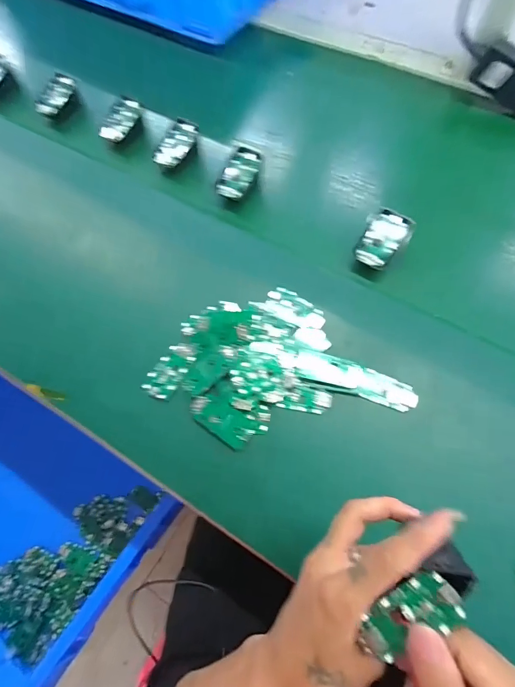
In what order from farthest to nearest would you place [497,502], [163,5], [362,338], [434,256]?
1. [434,256]
2. [163,5]
3. [362,338]
4. [497,502]

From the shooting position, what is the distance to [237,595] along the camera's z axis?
464 millimetres

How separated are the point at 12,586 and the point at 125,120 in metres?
0.790

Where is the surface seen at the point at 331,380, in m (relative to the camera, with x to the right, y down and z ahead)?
(0.076, 0.039, 0.397)

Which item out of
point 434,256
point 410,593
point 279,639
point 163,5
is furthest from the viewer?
point 434,256

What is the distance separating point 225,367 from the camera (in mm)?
403

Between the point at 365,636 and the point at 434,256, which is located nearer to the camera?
the point at 365,636

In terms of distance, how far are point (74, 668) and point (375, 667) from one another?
1.029m

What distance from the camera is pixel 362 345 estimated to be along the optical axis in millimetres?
420

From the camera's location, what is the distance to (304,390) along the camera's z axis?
39.7 cm

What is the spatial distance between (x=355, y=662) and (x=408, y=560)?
0.241 feet

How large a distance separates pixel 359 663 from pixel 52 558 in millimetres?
653

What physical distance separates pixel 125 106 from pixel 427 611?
26.50 inches

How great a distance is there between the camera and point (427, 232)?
0.848 metres

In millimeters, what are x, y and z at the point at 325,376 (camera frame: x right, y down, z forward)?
(70, 34, 399)

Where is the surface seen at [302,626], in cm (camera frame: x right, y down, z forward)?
(2.8, 17.8, 24.1)

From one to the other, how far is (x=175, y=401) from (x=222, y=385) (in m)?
0.055

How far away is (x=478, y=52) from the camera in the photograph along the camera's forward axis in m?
0.519

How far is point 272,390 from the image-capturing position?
39.6cm

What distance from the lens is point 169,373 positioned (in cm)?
41.8

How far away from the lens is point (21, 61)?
642 mm

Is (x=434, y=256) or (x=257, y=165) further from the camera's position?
(x=434, y=256)

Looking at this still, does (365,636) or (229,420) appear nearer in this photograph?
(365,636)
